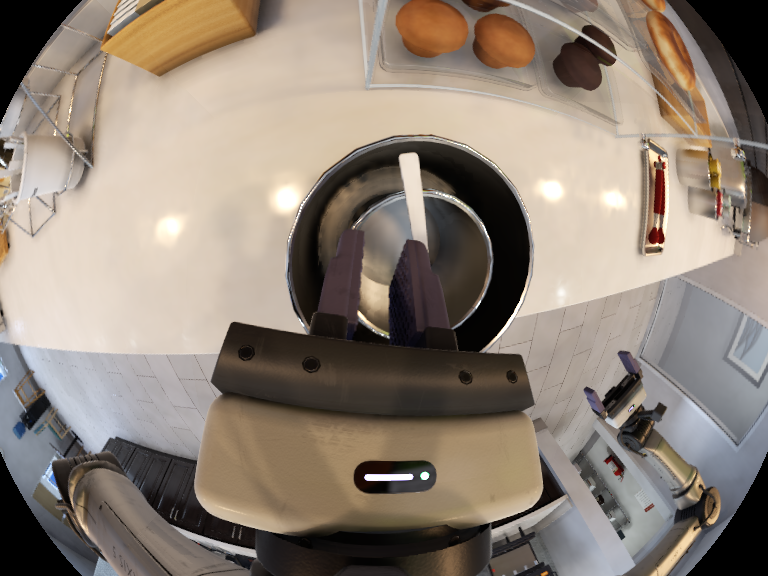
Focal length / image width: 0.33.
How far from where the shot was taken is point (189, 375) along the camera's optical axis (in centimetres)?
133.2

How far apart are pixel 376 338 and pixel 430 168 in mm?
157

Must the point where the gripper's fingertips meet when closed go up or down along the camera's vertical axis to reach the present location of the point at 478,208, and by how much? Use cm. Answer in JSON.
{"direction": "up", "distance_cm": 5.7}

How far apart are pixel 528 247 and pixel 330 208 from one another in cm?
17.3

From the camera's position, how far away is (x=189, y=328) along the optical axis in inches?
10.91

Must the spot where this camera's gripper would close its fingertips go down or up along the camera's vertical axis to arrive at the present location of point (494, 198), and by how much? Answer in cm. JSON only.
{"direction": "up", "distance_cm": 5.5}

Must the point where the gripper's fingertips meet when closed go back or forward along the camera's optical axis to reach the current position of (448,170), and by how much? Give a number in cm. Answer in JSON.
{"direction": "forward", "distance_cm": 5.1}

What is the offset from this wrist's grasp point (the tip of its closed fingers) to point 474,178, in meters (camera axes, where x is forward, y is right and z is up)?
(0.037, 0.071, 0.069)

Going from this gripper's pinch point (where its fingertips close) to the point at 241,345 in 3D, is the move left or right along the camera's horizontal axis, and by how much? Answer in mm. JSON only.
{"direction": "left", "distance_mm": 35}

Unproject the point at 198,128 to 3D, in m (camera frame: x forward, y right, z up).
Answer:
(0.193, -0.215, 0.185)

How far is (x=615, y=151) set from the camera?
0.829ft

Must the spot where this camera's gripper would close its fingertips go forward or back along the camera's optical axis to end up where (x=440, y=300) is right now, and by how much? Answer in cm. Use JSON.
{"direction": "back", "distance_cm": 3.6}

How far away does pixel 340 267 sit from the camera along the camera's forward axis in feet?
0.31

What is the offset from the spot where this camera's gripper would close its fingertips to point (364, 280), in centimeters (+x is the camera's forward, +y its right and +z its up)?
(12.2, -1.6, -0.6)

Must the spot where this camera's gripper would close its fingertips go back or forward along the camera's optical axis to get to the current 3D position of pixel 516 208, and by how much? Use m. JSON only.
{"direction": "forward", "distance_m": 0.022}

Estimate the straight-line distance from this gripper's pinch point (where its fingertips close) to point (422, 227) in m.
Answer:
0.04

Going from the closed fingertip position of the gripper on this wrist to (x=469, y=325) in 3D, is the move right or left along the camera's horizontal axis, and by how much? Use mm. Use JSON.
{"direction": "right", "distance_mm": 79}

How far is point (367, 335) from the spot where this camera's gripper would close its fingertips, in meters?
0.11

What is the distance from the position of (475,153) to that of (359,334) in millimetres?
167

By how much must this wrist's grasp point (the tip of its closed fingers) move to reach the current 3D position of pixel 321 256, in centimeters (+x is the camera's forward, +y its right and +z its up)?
(10.3, -5.7, 1.7)
